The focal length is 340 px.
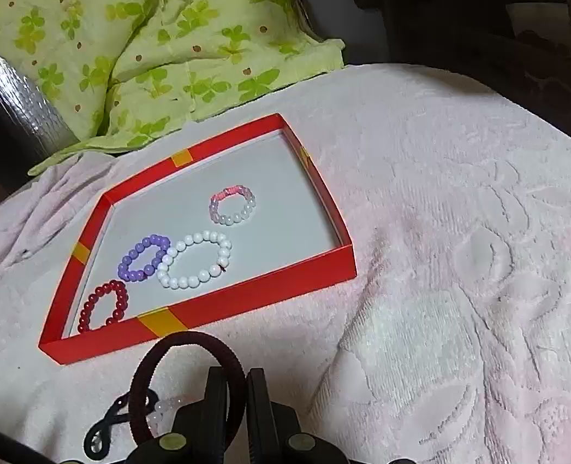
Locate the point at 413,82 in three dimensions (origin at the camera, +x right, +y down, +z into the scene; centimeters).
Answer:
(20.4, -23.7, 46.2)

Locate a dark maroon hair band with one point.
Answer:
(171, 357)

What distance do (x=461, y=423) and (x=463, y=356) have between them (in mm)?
38

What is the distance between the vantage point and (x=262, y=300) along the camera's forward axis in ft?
0.715

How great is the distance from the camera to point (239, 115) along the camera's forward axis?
22.24 inches

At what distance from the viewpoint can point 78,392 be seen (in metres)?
0.209

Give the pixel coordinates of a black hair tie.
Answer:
[112, 422]

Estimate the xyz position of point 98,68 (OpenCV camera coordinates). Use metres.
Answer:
(-0.464, -0.461, 0.716)

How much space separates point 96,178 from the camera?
1.915 ft

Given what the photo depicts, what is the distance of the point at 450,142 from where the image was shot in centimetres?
31.3

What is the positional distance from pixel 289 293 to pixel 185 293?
8.7cm

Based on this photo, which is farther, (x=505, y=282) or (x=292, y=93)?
(x=292, y=93)

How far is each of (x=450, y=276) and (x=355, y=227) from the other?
0.286 ft

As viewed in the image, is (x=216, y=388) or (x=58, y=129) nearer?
(x=216, y=388)

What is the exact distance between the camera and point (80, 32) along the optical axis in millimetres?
666

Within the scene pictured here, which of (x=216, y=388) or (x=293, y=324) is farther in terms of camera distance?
(x=293, y=324)

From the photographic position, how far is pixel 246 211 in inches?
11.83

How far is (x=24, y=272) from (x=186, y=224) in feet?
1.172

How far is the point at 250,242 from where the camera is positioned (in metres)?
0.273
